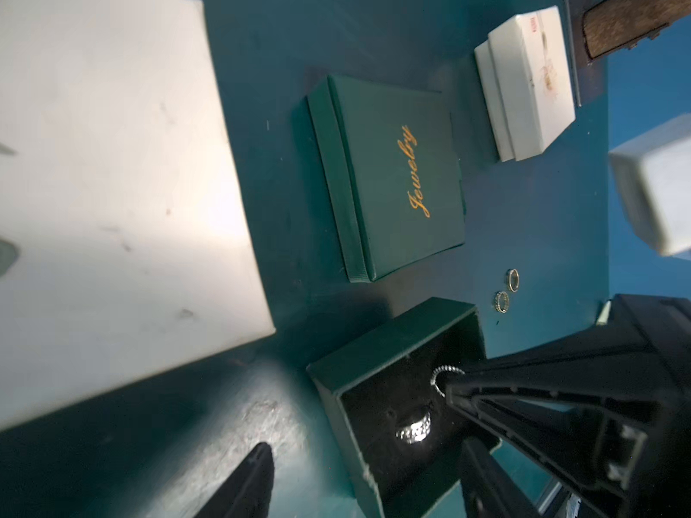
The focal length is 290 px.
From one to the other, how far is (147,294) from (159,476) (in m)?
0.071

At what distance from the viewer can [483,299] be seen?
0.738 ft

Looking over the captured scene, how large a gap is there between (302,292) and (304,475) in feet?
0.263

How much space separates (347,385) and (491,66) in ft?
0.755

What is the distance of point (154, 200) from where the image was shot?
75 mm

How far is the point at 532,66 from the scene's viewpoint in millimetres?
198

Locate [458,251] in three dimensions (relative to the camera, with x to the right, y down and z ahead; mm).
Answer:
(83, -5, 206)

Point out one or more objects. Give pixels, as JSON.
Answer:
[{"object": "thin ring", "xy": [441, 376]}]

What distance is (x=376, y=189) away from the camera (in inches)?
5.23

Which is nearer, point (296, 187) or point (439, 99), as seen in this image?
point (296, 187)

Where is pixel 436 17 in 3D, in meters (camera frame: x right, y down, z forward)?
(0.061, -0.149, 0.194)

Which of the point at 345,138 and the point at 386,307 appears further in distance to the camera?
the point at 386,307

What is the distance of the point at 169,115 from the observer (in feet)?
0.250

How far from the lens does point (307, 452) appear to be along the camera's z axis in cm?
13.4

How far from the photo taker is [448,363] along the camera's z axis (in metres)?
0.160

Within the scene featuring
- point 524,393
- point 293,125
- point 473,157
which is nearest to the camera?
point 524,393

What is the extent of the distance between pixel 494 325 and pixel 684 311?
132 mm

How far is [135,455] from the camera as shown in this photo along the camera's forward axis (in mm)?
99
